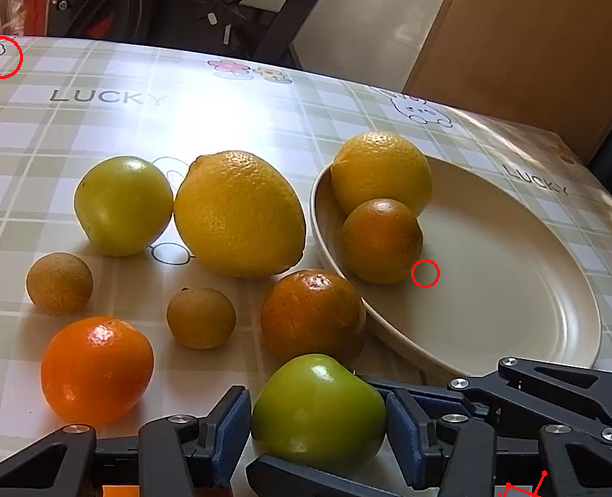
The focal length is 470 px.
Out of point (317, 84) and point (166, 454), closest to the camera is point (166, 454).
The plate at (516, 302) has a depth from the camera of two hundred seventy-nine millimetres.
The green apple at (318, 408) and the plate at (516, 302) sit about one hundred ninety-eight millimetres from each other.
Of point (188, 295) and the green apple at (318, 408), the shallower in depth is the green apple at (318, 408).
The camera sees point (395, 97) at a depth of four hundred ninety-four millimetres.
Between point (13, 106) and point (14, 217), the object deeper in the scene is point (13, 106).
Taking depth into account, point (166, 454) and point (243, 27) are one thousand eighty-nine millimetres apart.
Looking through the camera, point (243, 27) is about one thousand thirteen millimetres away.
